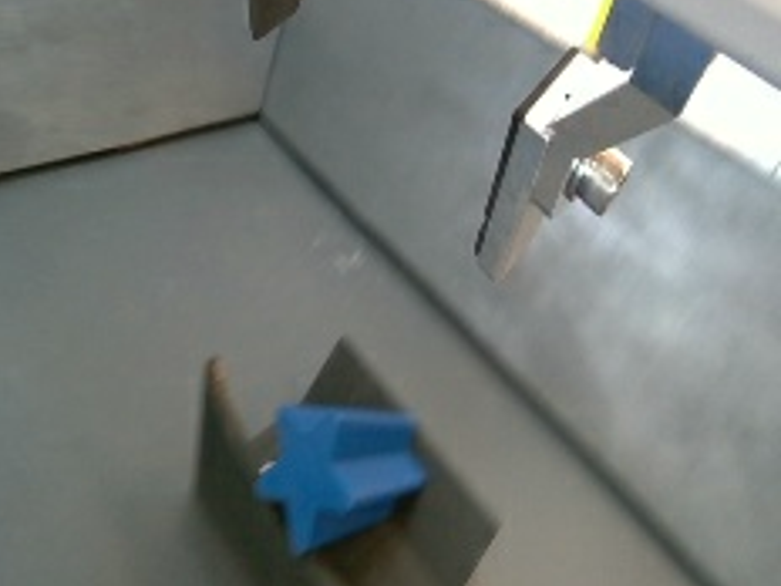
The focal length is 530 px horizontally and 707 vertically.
Rotating the picture 90 degrees counterclockwise, which would sit farther left, the peg or the fixture?

the peg

If a waterline drawn on the image rose steadily from its bottom edge, which of the fixture or the peg would it reach last?

the peg

